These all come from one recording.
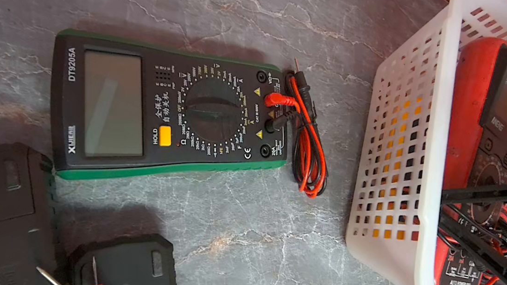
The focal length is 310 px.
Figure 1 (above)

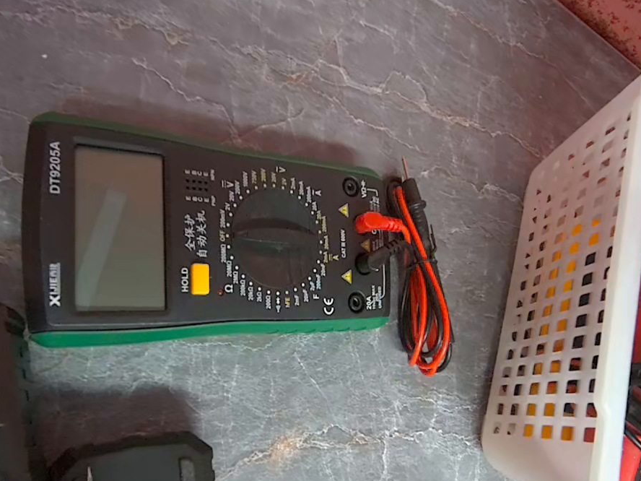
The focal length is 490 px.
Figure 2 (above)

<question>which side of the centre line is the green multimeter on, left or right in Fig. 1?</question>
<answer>left</answer>
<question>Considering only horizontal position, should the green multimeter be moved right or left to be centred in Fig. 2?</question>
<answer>right</answer>
